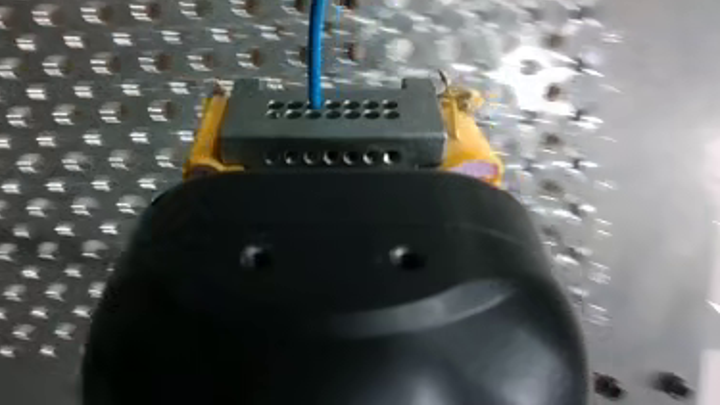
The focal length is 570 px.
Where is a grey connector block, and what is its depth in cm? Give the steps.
Position in the image: (377, 129)
Opposite edges: (223, 123), (442, 123)
Size in pixels = 442 - 223 = 219 px
Real size ≈ 4.6 cm
Distance from the camera = focal length * real size / size in pixels = 570 * 4.6 / 219 = 12.0 cm
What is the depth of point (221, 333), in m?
0.070
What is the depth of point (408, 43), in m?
0.231
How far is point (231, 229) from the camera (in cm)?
8.2
